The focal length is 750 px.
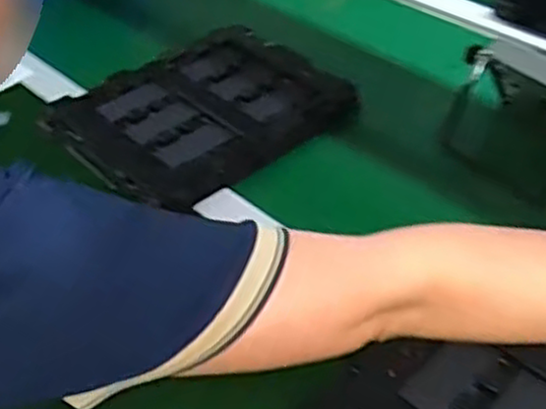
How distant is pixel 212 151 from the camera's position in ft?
2.441

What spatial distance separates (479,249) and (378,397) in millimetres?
154

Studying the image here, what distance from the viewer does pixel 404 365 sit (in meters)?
0.563

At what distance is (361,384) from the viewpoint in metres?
0.551

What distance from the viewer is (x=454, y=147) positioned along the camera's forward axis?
0.769 m

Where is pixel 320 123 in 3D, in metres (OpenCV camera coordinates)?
(0.047, -0.082, 0.763)

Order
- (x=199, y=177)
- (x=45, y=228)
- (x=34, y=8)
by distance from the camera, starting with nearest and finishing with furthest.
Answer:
1. (x=45, y=228)
2. (x=34, y=8)
3. (x=199, y=177)

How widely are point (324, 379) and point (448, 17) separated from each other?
1.806ft

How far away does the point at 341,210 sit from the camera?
0.717 m

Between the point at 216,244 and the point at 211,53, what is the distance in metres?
0.482

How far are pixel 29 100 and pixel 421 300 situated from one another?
21.55 inches

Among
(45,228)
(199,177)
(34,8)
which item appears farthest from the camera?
(199,177)

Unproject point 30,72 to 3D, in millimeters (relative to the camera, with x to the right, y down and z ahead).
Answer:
(-292, -159, 892)

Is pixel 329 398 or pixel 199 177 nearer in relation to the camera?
pixel 329 398

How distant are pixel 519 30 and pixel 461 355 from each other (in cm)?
48.9

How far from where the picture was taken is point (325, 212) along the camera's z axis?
71.5cm

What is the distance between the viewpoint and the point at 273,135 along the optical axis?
2.466 ft

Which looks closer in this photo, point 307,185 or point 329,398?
point 329,398

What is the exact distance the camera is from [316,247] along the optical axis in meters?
0.449

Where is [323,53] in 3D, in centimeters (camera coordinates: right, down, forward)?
(6.1, -18.5, 91.9)

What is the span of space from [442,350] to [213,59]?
0.466 m

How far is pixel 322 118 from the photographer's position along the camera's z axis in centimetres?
76.6
